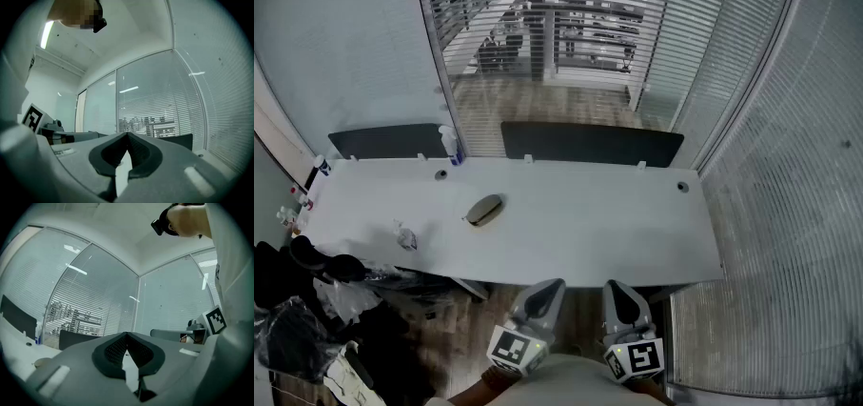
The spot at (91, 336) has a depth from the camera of sixty centimetres.
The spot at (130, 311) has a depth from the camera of one hundred six centimetres.
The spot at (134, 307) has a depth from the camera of one hundred thirteen centimetres.
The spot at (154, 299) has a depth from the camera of ninety-two centimetres.
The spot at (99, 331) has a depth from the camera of sixty-nine centimetres.
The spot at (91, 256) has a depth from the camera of sixty-nine centimetres.
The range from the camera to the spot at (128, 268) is one hundred sixteen centimetres.
